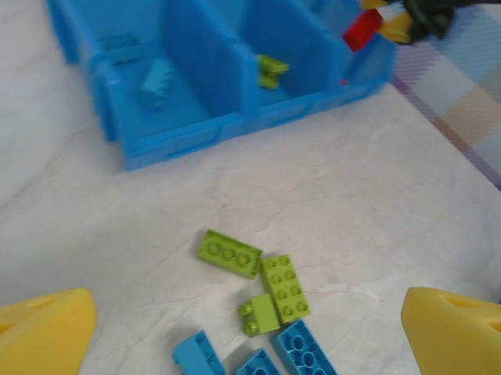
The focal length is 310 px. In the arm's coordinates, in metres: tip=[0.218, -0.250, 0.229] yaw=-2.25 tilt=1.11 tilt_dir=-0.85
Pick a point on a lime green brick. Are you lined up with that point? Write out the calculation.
Lime green brick: at (258, 312)
Where the gripper would land, going straight down: (172, 367)
Offset right in the picture ≈ 0.069 m
Offset up in the picture ≈ 0.044 m
Picture right, in the arm's axes = (cos(yaw), sin(yaw)) = (cos(-2.25), sin(-2.25)) = (-0.628, -0.778)
Picture up, in the arm's axes = (-sin(yaw), cos(yaw)) = (0.778, -0.628)
Move = offset right × picture right + offset up × picture up = 0.069 × (-0.628, -0.778) + 0.044 × (0.778, -0.628) = (-0.009, -0.081) m
Goal = tip + move = (0.218, -0.250) + (-0.009, -0.081) = (0.209, -0.331) m
Length of the move = √((-0.009)² + (-0.081)²) = 0.081 m
Lined up (within 0.02 m)? 0.081 ≥ 0.02, so no
